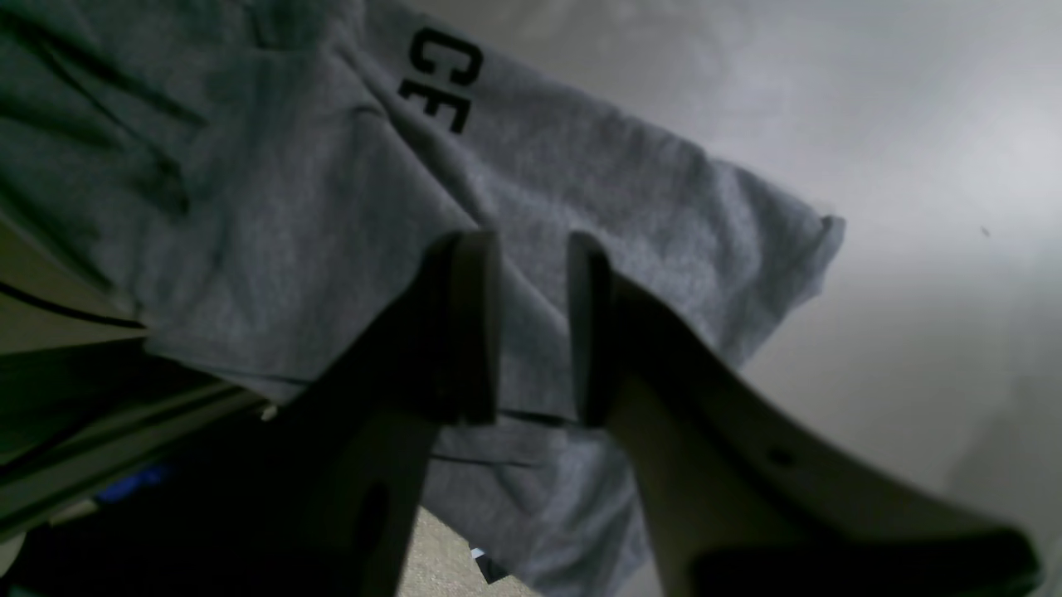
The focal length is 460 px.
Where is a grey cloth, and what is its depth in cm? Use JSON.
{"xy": [245, 156], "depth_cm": 20.6}
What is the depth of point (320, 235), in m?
0.210
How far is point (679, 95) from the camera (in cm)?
23.0
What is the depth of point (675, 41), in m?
0.229
